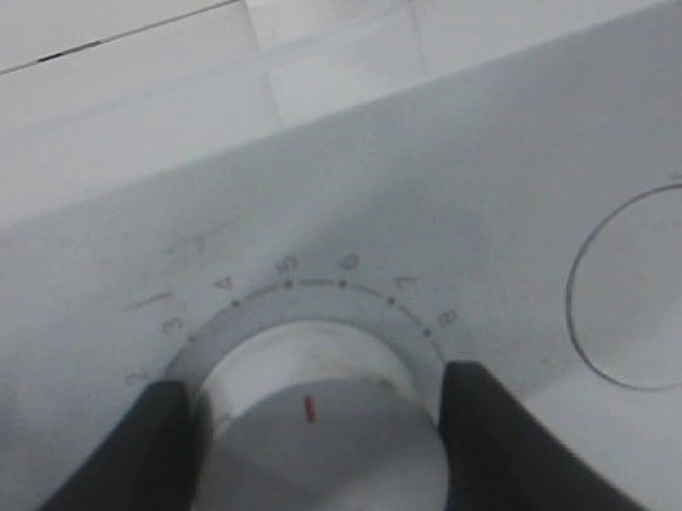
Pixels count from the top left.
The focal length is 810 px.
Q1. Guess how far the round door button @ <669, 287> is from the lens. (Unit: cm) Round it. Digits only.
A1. 14

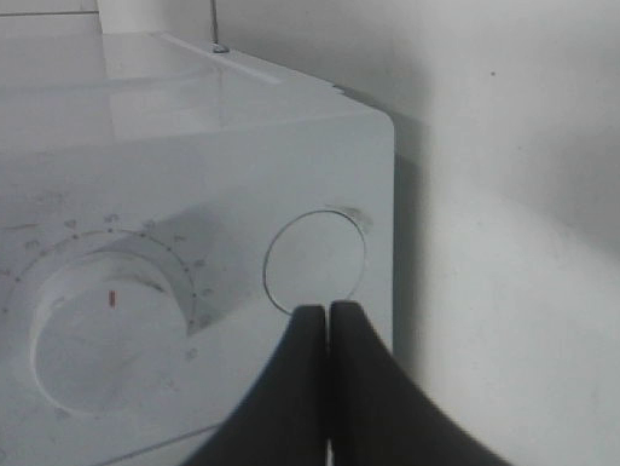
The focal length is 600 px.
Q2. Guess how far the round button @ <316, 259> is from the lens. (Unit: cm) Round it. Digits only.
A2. 19

